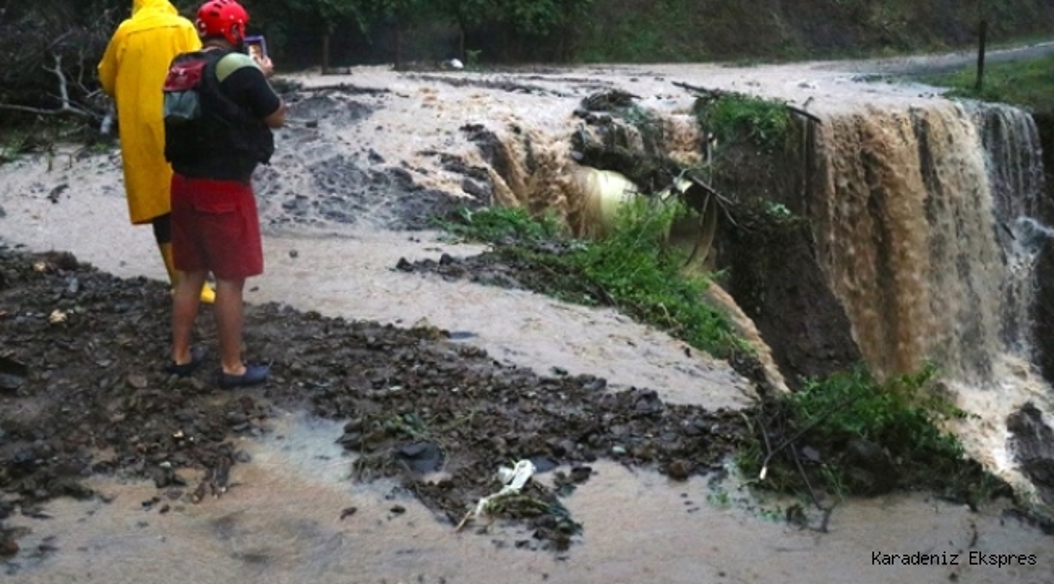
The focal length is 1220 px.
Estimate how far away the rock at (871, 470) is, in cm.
459.4
